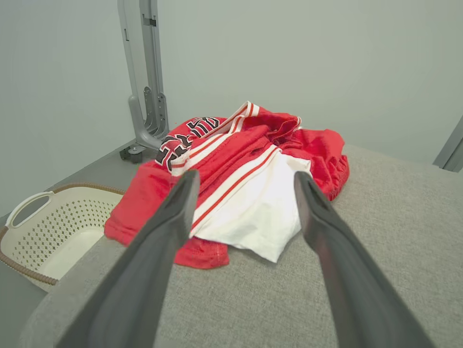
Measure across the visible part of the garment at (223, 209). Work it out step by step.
Physical size ≈ 20.8 cm
Edges: (202, 268), (260, 107)
Apparent size = √((260 - 202)² + (268 - 107)²) = 171 px
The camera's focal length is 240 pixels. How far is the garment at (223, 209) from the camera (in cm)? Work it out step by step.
Depth = focal length · physical size / apparent size = 240 · 20.8 / 171 = 29.2 cm
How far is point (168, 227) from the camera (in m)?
0.076
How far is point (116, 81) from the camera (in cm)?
75.6
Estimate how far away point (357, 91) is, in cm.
66.9
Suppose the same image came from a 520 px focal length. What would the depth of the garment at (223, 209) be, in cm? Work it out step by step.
Depth = focal length · physical size / apparent size = 520 · 20.8 / 171 = 63.3 cm
